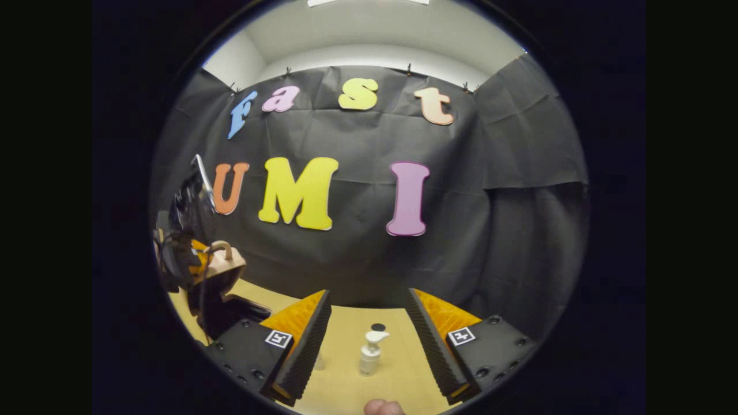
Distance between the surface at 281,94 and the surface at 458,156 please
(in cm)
106.6
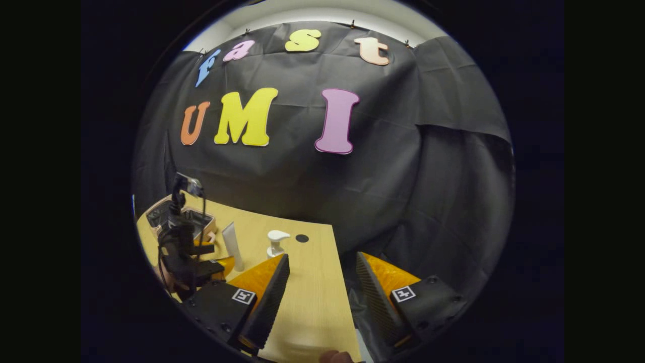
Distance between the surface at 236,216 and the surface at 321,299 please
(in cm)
60.9
